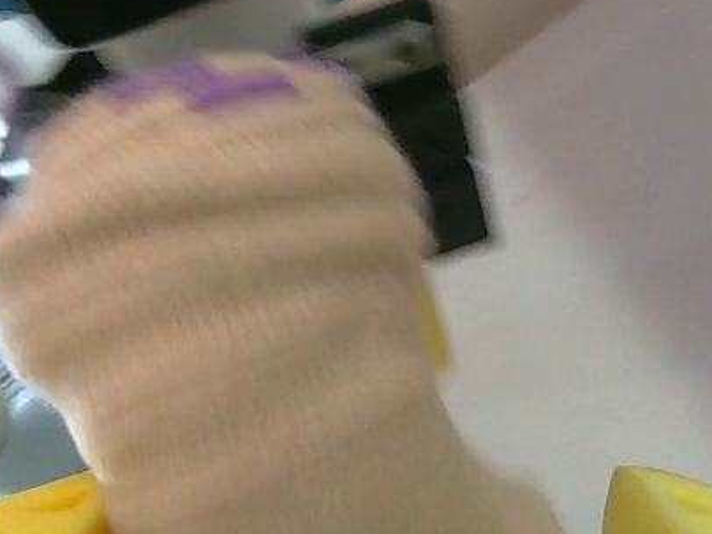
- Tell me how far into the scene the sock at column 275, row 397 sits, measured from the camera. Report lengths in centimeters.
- 7.4 cm
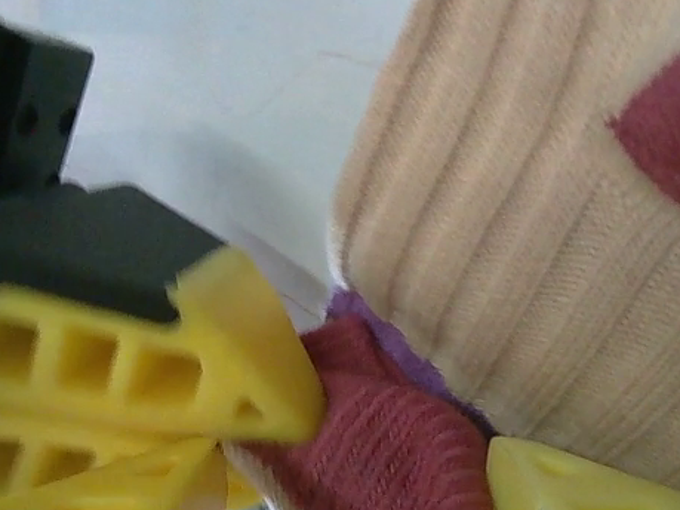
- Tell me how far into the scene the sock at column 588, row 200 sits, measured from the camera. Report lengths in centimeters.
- 9.2 cm
